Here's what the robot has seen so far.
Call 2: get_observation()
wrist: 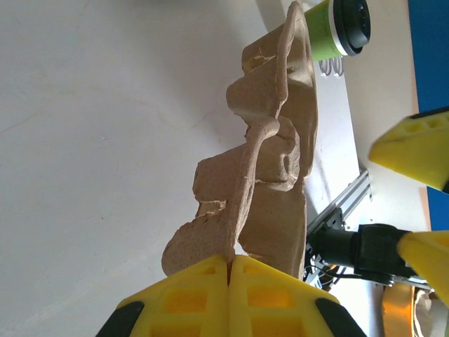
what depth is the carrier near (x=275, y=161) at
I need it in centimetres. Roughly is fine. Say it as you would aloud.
fifteen centimetres
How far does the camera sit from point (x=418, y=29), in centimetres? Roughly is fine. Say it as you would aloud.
fifty-seven centimetres
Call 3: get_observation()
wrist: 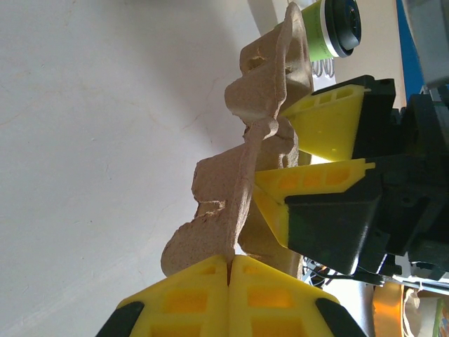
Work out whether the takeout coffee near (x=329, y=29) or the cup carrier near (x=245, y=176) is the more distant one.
the takeout coffee
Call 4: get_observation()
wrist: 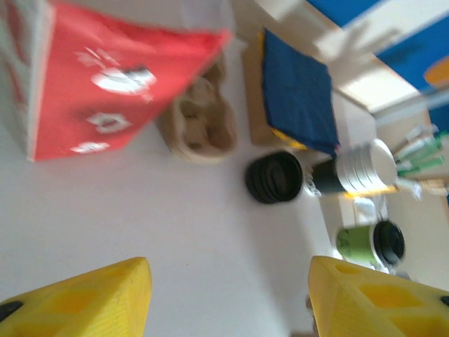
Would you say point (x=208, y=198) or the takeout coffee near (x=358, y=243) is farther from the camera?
the takeout coffee near (x=358, y=243)
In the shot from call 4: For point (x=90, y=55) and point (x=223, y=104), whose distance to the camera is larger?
point (x=223, y=104)
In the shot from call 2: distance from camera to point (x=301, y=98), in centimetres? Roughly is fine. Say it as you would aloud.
twenty-one centimetres
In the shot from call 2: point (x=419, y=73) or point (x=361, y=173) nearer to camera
point (x=419, y=73)
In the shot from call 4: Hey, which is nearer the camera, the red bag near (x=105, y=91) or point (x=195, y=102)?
the red bag near (x=105, y=91)
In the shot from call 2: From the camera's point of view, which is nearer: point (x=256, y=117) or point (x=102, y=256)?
point (x=256, y=117)
